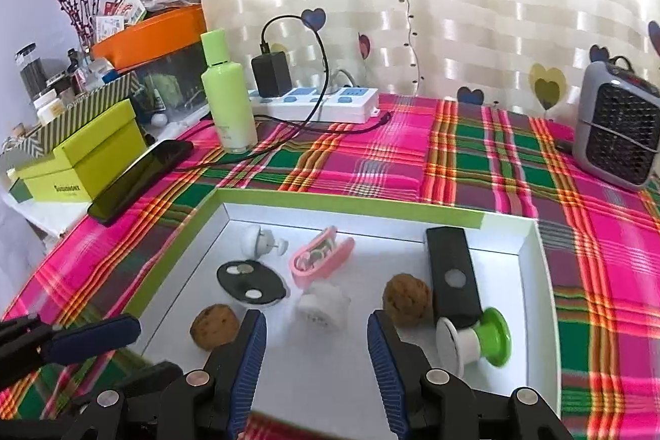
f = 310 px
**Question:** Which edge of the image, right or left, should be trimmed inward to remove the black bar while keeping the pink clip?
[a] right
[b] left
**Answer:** [a] right

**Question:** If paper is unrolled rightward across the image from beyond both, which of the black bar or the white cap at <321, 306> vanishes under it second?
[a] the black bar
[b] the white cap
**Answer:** [a] the black bar

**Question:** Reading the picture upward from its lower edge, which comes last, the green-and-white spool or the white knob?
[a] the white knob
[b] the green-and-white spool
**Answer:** [a] the white knob

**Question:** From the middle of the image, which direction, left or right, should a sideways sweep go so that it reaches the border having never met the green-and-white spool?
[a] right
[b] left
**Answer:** [b] left

